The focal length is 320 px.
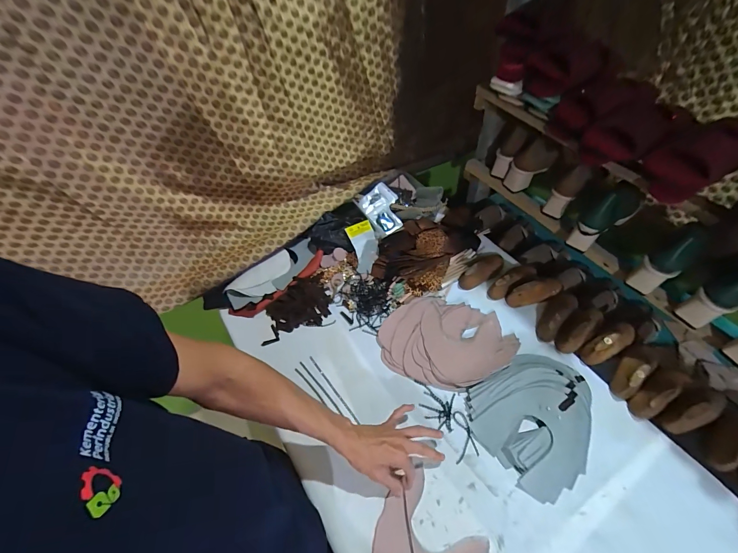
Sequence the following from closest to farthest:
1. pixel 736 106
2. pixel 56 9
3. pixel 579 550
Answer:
pixel 56 9 < pixel 579 550 < pixel 736 106

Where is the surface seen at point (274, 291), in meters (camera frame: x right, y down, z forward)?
(-0.237, 0.038, 0.794)

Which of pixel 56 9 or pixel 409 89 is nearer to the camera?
pixel 56 9

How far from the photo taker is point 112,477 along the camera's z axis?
0.627ft

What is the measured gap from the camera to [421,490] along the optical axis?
21.69 inches

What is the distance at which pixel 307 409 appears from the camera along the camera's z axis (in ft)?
1.420

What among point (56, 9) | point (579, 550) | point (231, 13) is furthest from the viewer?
point (231, 13)

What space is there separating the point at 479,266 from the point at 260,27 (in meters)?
0.665

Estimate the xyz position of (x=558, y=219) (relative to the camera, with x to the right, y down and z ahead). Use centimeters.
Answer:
(44.7, -13.5, 75.0)

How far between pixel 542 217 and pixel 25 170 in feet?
3.405

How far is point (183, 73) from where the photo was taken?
56.9 cm

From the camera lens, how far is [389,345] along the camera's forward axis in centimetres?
70.5

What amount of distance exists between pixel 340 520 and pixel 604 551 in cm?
41.6

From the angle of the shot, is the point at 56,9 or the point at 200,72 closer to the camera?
the point at 56,9

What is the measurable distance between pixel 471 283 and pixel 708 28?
67.1cm

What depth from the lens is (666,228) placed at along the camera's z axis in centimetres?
85.1

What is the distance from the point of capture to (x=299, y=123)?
2.440 ft

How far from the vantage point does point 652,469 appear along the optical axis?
542 millimetres

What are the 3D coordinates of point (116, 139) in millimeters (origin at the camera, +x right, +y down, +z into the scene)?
(-475, -258, 598)

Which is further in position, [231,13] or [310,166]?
[310,166]

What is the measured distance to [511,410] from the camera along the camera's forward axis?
0.584 meters

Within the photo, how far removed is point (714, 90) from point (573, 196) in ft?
1.128

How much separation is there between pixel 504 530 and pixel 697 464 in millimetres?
356
